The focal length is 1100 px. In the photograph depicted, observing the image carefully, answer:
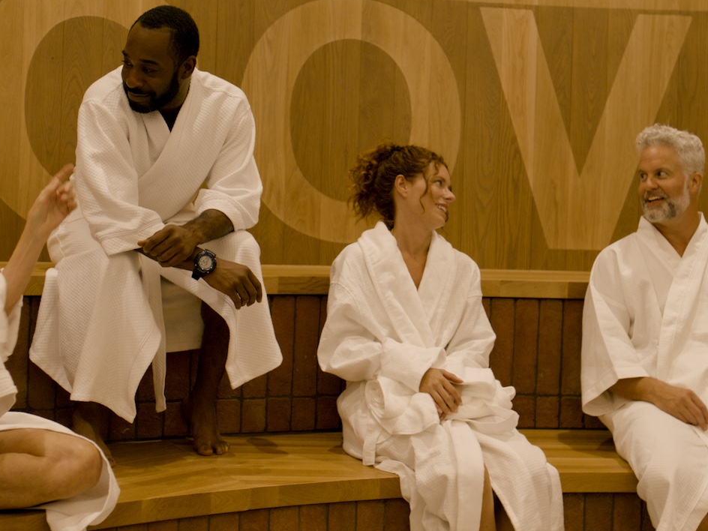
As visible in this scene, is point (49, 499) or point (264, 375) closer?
point (49, 499)

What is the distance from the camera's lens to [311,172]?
13.0 ft

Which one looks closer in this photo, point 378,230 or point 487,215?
point 378,230

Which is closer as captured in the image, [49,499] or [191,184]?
[49,499]

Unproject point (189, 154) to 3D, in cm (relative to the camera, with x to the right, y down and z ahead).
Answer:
(-44, -30, 294)

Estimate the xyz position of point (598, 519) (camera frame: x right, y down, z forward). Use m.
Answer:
(0.62, 0.64, 2.78)

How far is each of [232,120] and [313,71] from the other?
994 millimetres

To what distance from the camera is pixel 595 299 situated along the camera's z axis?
3144 mm

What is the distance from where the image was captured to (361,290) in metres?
2.99

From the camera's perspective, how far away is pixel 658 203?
320 centimetres

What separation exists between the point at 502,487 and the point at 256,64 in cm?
189

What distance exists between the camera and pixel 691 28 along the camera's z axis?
13.6 ft

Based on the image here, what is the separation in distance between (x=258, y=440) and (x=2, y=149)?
129cm

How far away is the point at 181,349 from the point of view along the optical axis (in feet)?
9.89

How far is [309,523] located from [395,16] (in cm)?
213

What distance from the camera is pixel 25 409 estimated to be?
2.84m

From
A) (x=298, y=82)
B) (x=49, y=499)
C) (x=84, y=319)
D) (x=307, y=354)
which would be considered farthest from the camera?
(x=298, y=82)

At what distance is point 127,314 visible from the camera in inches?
108

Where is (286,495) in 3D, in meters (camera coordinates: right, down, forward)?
(-0.16, 0.53, 2.52)

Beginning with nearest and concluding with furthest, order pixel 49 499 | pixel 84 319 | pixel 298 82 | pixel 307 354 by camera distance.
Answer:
1. pixel 49 499
2. pixel 84 319
3. pixel 307 354
4. pixel 298 82

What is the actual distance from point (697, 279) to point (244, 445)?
4.40 feet

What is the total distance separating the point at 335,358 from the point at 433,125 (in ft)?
4.57

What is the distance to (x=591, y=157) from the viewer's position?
13.6ft
